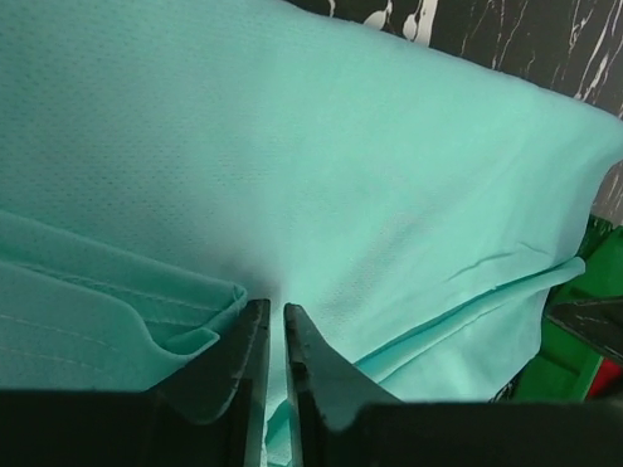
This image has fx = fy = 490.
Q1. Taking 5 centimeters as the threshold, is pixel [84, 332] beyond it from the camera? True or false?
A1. true

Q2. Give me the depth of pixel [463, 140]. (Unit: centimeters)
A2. 20.2 centimeters.

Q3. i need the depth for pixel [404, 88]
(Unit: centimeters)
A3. Around 16.0 centimeters.

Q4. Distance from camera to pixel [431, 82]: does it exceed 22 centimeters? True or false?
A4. false

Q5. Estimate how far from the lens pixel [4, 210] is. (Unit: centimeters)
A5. Somewhere near 8.6 centimeters.

